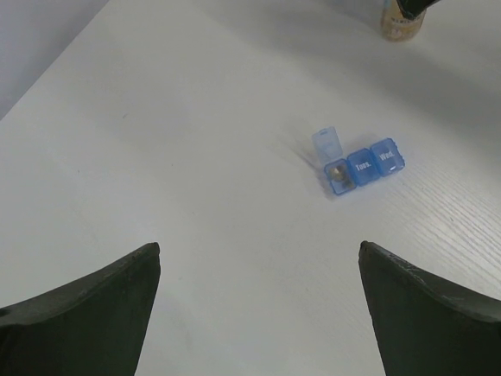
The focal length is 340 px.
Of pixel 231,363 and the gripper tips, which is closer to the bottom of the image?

pixel 231,363

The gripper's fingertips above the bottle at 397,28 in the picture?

no

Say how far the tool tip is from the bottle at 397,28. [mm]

approx. 382 mm

